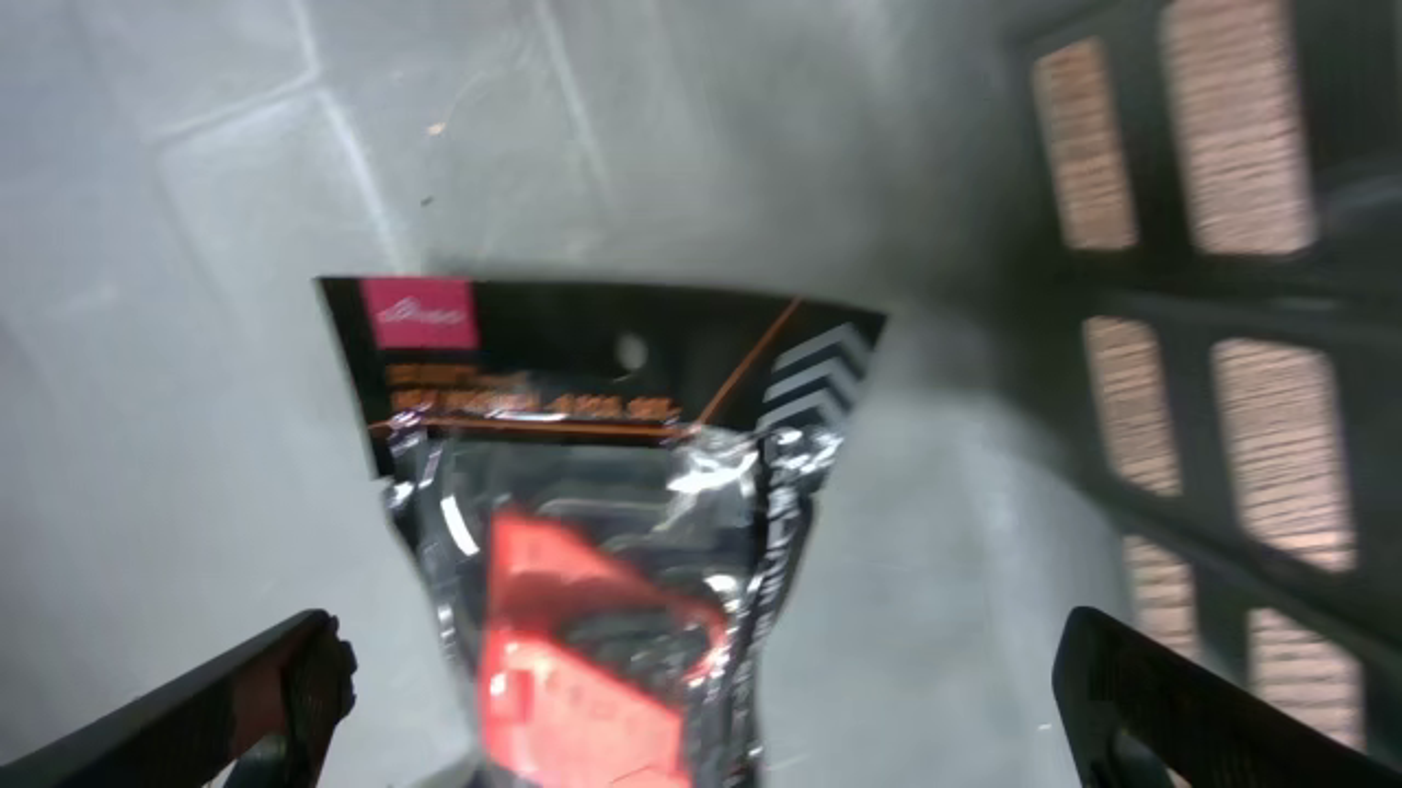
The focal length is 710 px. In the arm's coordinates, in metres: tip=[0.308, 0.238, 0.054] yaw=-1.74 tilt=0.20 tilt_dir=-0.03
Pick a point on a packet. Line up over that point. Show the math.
Packet: at (605, 419)
Where the gripper would land: (701, 551)
Gap right in the image ≈ -0.016 m
Gap up in the image ≈ 0.024 m
Image right, in the arm's axes = (cos(yaw), sin(yaw)) = (cos(-1.74), sin(-1.74)) = (-0.168, -0.986)
Image up, in the arm's axes = (-sin(yaw), cos(yaw)) = (0.986, -0.168)
Move = gap right × image right + gap up × image up = -0.016 × (-0.168, -0.986) + 0.024 × (0.986, -0.168) = (0.026, 0.012) m
New position = tip + move = (0.308, 0.238) + (0.026, 0.012) = (0.334, 0.250) m
Length of the move = √(0.026² + 0.012²) = 0.029 m
Lined up before moving (within 0.02 m)? 0.029 ≥ 0.02, so no
